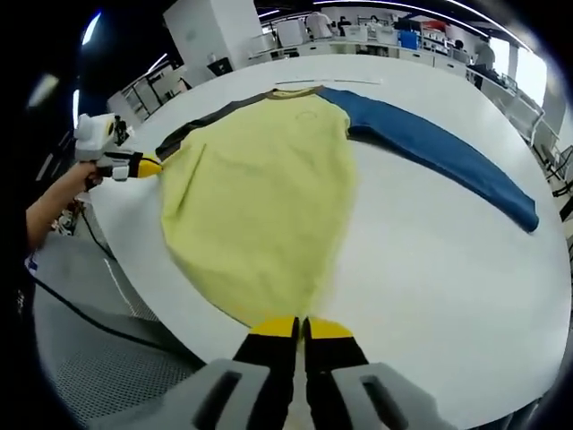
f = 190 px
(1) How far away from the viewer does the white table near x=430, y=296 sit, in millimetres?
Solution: Depth: 108 millimetres.
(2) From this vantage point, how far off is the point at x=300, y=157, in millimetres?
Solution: Depth: 209 millimetres.
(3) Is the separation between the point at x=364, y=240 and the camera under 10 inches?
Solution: yes
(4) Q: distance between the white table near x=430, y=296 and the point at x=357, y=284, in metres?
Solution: Looks like 0.059 metres.
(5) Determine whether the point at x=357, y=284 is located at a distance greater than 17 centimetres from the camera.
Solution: no
